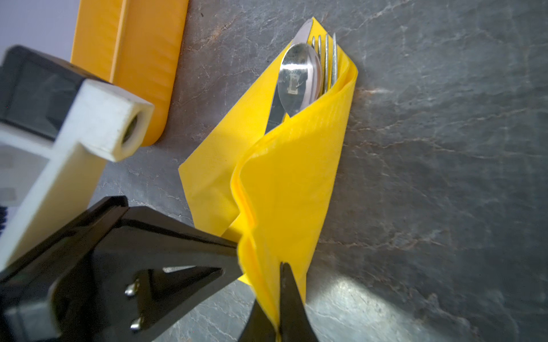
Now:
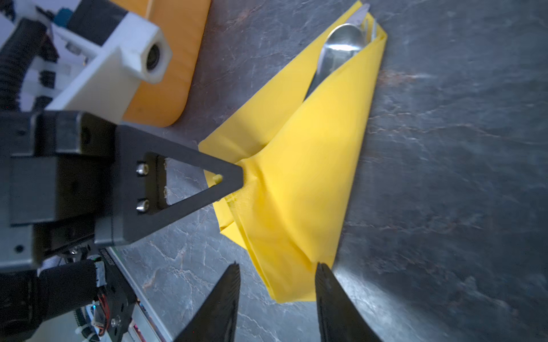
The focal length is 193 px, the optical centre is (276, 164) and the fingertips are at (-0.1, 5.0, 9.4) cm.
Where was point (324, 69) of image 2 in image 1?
[282, 89]
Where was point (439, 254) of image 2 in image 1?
[403, 270]
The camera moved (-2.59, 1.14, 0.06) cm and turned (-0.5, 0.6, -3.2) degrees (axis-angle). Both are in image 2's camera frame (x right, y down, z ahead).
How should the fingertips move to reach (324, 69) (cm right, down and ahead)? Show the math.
Match in image 1: (282, 89)
Lens distortion: small
Without the rotation = (282, 89) rotated by (0.5, -0.6, 3.2) degrees = (284, 87)
Shift in x = 284 - 324 = -40 px
Pixels from centre = 284 - 276 = 8 px
Depth = (focal length * move right - pixels from centre * move ahead) / shift = (193 * (-2.59) - 8 * 0.06) / (-40) = (-499.87 - 0.48) / (-40) = -500.35 / (-40) = 12.5 cm
Right of the camera ≈ 3.1 cm
Down from the camera ≈ -5.8 cm
Offset = (right, down, depth) - fingertips = (3.1, -5.8, 12.5) - (-0.1, 5.0, 9.4) = (3.2, -10.8, 3.1) cm
Between the fingers? no
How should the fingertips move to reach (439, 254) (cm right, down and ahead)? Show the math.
Match in image 1: (403, 270)
Lens distortion: small
Without the rotation = (403, 270) rotated by (0.5, -0.6, 3.2) degrees = (394, 274)
Shift in x = 394 - 439 = -45 px
Pixels from centre = 394 - 276 = 118 px
Depth = (focal length * move right - pixels from centre * move ahead) / shift = (193 * (-2.59) - 118 * 0.06) / (-45) = (-499.87 - 7.08) / (-45) = -506.95 / (-45) = 11.3 cm
Right of the camera ≈ 9.6 cm
Down from the camera ≈ 5.0 cm
Offset = (right, down, depth) - fingertips = (9.6, 5.0, 11.3) - (-0.1, 5.0, 9.4) = (9.7, 0.0, 1.9) cm
Between the fingers? no
